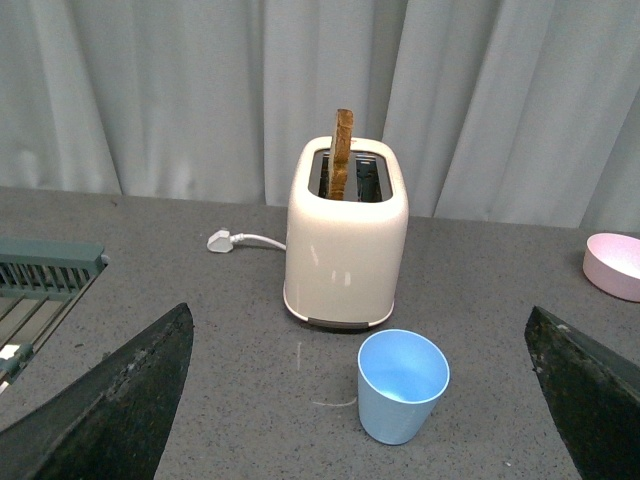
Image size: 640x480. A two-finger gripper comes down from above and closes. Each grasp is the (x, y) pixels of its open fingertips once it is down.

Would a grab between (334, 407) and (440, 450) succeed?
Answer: No

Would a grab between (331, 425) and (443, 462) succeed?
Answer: No

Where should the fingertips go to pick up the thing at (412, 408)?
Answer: [[350, 366], [449, 398]]

